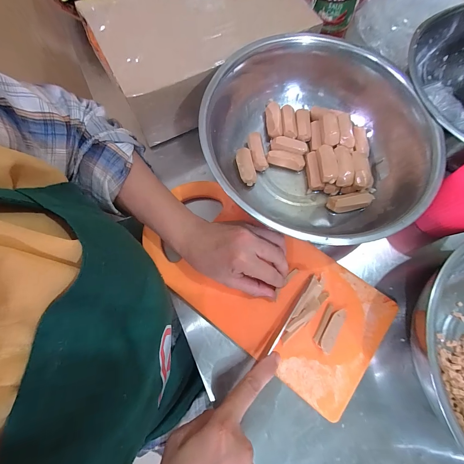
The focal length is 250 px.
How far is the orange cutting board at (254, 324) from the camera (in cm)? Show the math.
Edge pixels: (144, 227), (363, 377)
Actual size ≈ 30.6 cm
Apparent size = √((363 - 144)² + (377 - 227)²) = 265 px
Depth = focal length × actual size / apparent size = 250 × 30.6 / 265 = 28.9 cm
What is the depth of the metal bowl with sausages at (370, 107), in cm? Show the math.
Edge pixels: (199, 141), (445, 142)
Actual size ≈ 29.7 cm
Apparent size = √((445 - 199)² + (142 - 141)²) = 246 px
Depth = focal length × actual size / apparent size = 250 × 29.7 / 246 = 30.2 cm
